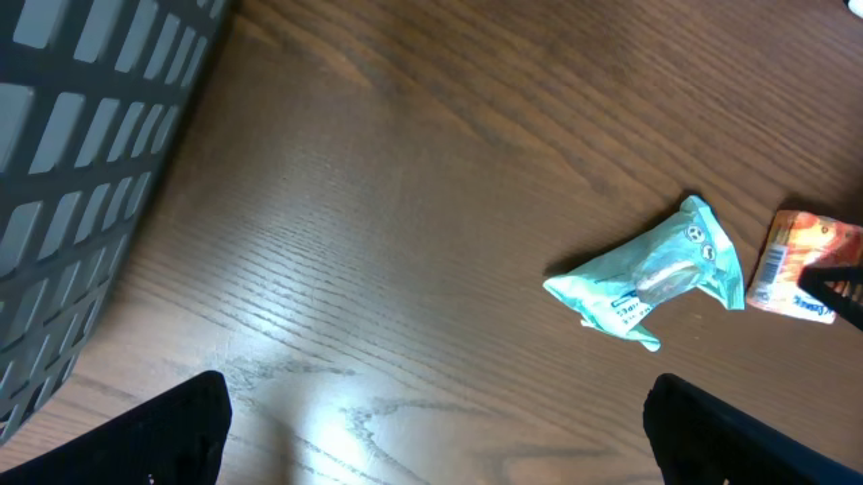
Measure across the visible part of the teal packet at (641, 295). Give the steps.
Physical size ~ 11.3 cm
Endpoints: (587, 327), (733, 242)
Apparent size = sqrt((733 - 587)**2 + (327 - 242)**2) = 169 px
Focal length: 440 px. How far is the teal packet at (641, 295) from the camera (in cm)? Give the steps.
Distance from the camera = focal length * physical size / apparent size = 440 * 11.3 / 169 = 29.4 cm
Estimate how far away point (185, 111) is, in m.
0.262
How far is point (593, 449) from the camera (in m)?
0.350
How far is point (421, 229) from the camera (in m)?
0.296
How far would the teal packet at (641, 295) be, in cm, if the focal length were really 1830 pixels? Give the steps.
Distance from the camera = focal length * physical size / apparent size = 1830 * 11.3 / 169 = 122.4 cm
